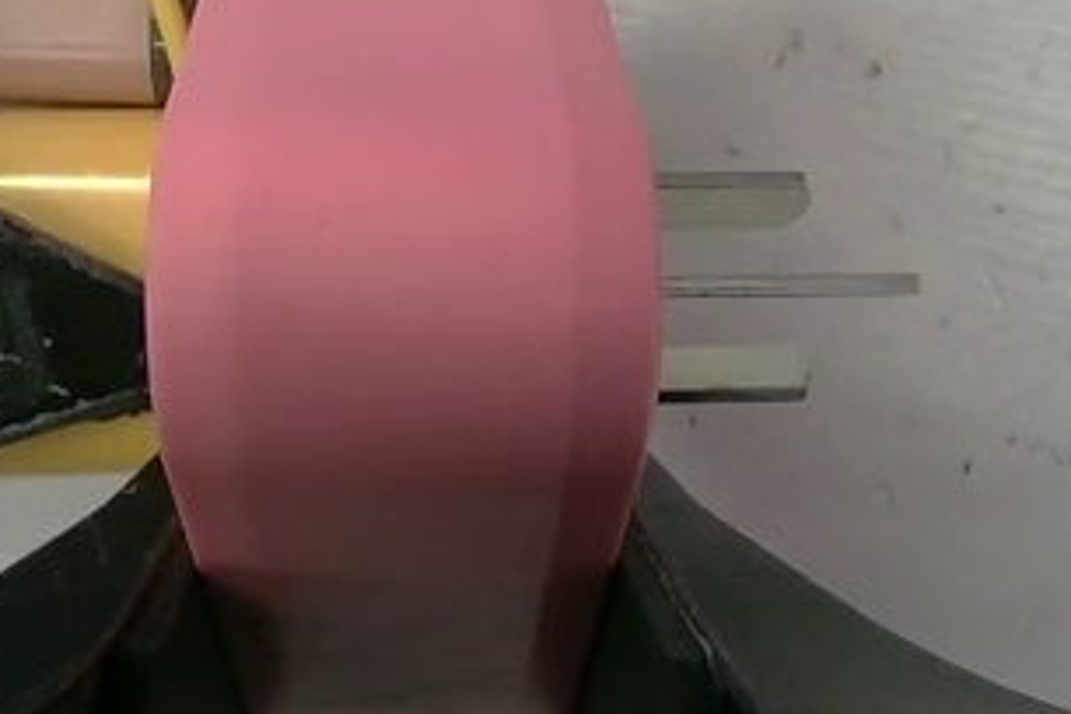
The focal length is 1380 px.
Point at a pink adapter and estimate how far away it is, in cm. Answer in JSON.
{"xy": [407, 208], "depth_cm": 8.1}
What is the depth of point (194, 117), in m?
0.084
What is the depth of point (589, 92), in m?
0.087
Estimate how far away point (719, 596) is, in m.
0.090
